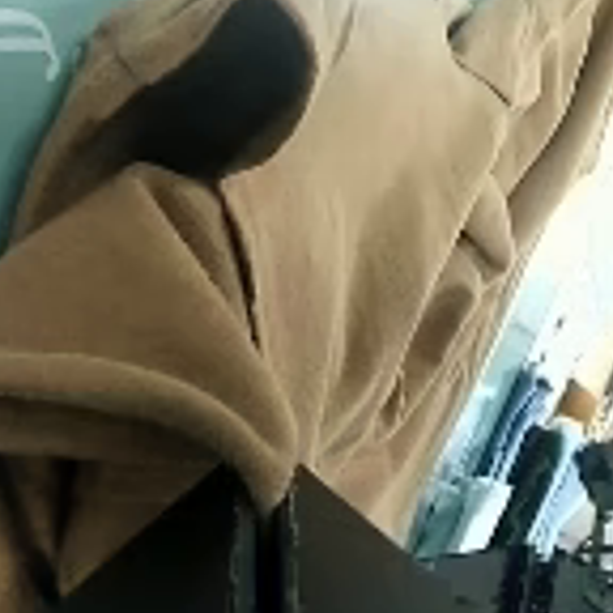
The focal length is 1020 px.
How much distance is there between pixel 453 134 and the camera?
328 millimetres

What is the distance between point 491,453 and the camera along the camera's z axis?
1.173 meters

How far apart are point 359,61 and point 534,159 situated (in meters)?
0.338

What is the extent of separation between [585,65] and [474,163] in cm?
29.8

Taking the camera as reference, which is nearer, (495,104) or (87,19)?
(87,19)

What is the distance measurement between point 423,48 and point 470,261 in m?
0.162

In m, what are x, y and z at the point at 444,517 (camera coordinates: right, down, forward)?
(0.118, 0.180, 0.871)

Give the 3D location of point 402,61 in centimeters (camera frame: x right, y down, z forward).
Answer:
(2.6, -6.7, 28.5)

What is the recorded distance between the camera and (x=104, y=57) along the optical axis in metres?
0.183

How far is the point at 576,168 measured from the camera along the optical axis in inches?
24.40

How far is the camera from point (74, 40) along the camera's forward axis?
0.193 metres

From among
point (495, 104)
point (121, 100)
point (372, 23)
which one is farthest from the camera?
point (495, 104)

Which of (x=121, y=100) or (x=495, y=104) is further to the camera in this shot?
(x=495, y=104)

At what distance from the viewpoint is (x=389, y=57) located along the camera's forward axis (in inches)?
10.86

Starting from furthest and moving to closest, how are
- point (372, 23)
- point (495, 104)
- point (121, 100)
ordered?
1. point (495, 104)
2. point (372, 23)
3. point (121, 100)

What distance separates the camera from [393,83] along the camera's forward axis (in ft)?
0.923

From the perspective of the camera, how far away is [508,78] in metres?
0.372

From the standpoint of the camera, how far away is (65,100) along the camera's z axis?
0.198 meters

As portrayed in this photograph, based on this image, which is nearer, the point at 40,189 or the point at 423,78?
the point at 40,189

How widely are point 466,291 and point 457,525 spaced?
48.8cm

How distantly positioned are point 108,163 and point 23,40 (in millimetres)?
27

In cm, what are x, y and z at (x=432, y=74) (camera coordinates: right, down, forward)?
(3.7, -6.9, 30.7)

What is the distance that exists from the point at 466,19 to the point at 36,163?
0.220 m
